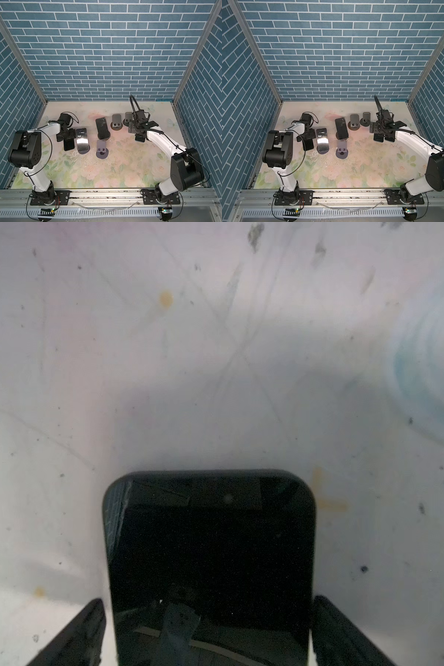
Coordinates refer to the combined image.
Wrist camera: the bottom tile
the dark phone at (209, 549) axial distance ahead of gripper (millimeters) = 6
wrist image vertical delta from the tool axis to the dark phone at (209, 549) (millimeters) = up: 23
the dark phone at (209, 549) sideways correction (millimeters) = right: 2
